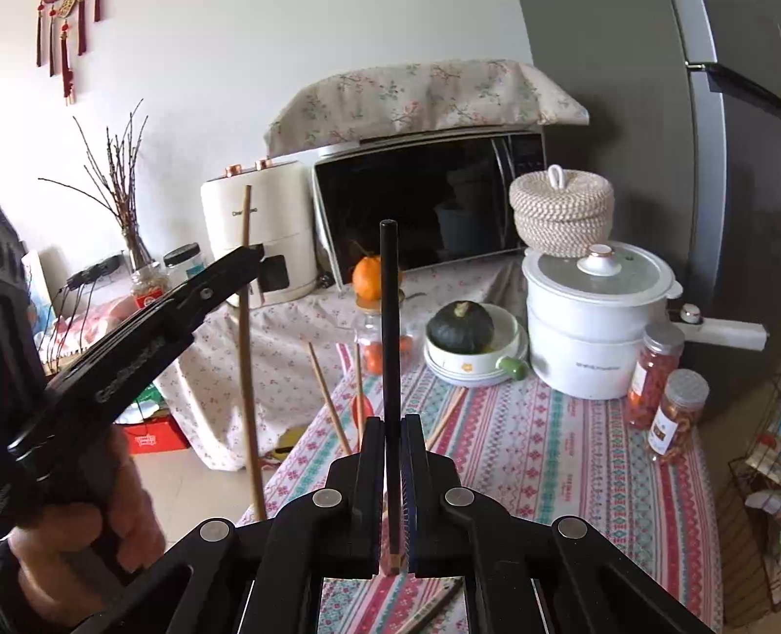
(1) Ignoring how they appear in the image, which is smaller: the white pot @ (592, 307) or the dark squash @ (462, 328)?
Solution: dark squash
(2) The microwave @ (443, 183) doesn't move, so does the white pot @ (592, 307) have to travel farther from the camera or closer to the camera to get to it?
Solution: farther
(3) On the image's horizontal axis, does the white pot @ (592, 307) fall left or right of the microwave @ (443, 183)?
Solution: right
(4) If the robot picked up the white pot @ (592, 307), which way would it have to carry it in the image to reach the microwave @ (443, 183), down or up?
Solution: up
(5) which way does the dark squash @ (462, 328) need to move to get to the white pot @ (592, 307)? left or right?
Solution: right
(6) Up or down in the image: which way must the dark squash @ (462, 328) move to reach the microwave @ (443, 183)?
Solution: up
